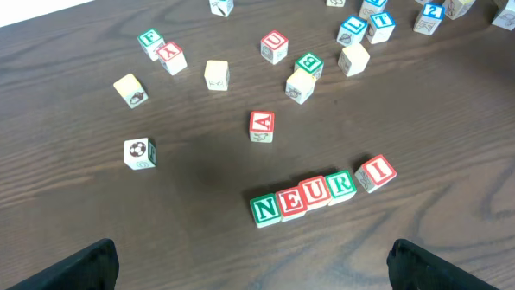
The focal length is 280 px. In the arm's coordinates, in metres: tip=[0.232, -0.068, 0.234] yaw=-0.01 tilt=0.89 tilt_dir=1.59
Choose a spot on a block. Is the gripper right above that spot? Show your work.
Block: pixel (375, 173)
Spot straight below the gripper: (256, 276)
Offset right in the picture ≈ 0.139 m
Offset up in the picture ≈ 0.109 m
Picture right, in the arm's axes = (cos(yaw), sin(yaw)) = (cos(-0.01), sin(-0.01)) = (1.000, -0.010)
Picture up, in the arm's axes = (-sin(yaw), cos(yaw)) = (0.010, 1.000)
Move = offset right × picture right + offset up × picture up = 0.139 × (1.000, -0.010) + 0.109 × (0.010, 1.000) = (0.140, 0.108) m
Target = tip + move = (0.232, -0.068) + (0.140, 0.108) = (0.372, 0.040) m
Length of the move = √(0.140² + 0.108²) = 0.177 m
Lined up (within 0.02 m)? 0.177 ≥ 0.02, so no
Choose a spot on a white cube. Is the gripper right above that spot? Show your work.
White cube: pixel (354, 26)
Spot straight below the gripper: (256, 276)
Offset right in the picture ≈ 0.148 m
Offset up in the picture ≈ 0.340 m
Picture right, in the arm's axes = (cos(yaw), sin(yaw)) = (cos(-0.01), sin(-0.01)) = (1.000, -0.010)
Picture up, in the arm's axes = (-sin(yaw), cos(yaw)) = (0.010, 1.000)
Move = offset right × picture right + offset up × picture up = 0.148 × (1.000, -0.010) + 0.340 × (0.010, 1.000) = (0.151, 0.339) m
Target = tip + move = (0.232, -0.068) + (0.151, 0.339) = (0.383, 0.271) m
Length of the move = √(0.151² + 0.339²) = 0.371 m
Lined up (within 0.02 m)? 0.371 ≥ 0.02, so no
